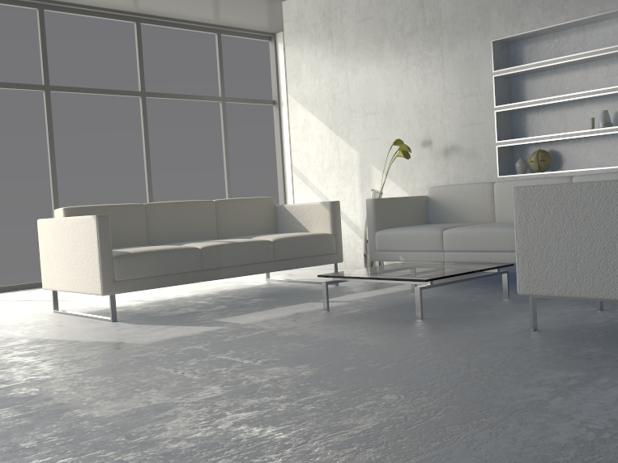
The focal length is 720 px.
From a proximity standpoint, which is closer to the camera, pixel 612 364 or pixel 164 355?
pixel 612 364

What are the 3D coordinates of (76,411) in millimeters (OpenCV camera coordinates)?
(-693, 538, 2114)

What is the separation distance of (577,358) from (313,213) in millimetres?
2950

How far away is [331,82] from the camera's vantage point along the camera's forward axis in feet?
21.0

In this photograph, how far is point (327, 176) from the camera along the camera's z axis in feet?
21.4

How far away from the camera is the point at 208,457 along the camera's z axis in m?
1.65

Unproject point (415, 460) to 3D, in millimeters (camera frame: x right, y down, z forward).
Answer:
(233, 501, 1566)

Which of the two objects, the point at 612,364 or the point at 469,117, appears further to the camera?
the point at 469,117

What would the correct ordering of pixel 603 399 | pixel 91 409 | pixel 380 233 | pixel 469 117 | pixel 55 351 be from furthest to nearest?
pixel 469 117 → pixel 380 233 → pixel 55 351 → pixel 91 409 → pixel 603 399

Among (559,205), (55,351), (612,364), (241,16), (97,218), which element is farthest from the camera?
(241,16)

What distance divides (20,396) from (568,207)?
207cm

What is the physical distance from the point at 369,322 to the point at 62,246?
1.92 meters

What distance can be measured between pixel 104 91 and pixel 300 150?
6.21 ft

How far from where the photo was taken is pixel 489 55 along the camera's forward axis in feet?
17.2

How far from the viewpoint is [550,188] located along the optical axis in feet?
9.17

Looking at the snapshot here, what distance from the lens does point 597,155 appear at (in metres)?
4.94

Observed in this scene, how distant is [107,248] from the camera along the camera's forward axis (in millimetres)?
3867

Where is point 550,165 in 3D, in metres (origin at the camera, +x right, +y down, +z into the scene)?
(1.69, -0.46, 5.09)

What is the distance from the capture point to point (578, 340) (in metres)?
2.73

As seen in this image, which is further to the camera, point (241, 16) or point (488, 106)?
point (241, 16)

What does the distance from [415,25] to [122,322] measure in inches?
132

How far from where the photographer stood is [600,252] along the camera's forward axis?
2670 millimetres

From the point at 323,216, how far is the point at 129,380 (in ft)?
9.19
